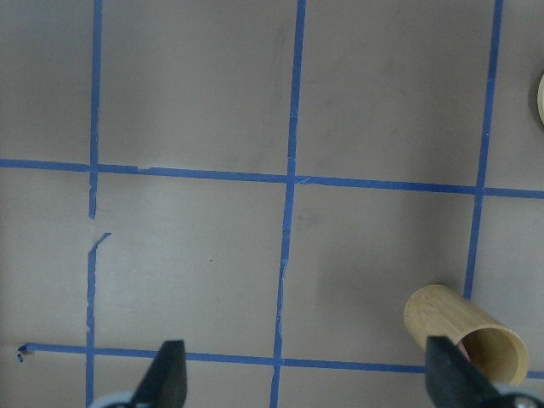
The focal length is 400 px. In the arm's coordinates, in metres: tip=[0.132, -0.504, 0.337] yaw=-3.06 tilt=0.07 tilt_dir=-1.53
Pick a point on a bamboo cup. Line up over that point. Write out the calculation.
Bamboo cup: pixel (435, 310)
Where the gripper would land: (283, 238)
Gap right in the image ≈ 0.168 m
Gap up in the image ≈ -0.077 m
Image right, in the arm's axes = (cos(yaw), sin(yaw)) = (cos(-3.06), sin(-3.06)) = (-0.997, -0.082)
Image up, in the arm's axes = (-sin(yaw), cos(yaw)) = (0.082, -0.997)
Move = gap right × image right + gap up × image up = 0.168 × (-0.997, -0.082) + (-0.077) × (0.082, -0.997) = (-0.174, 0.063) m
Target = tip + move = (0.132, -0.504) + (-0.174, 0.063) = (-0.042, -0.441) m
Length of the move = √((-0.174)² + 0.063²) = 0.185 m
Lined up already (within 0.02 m)? 0.185 ≥ 0.02, so no
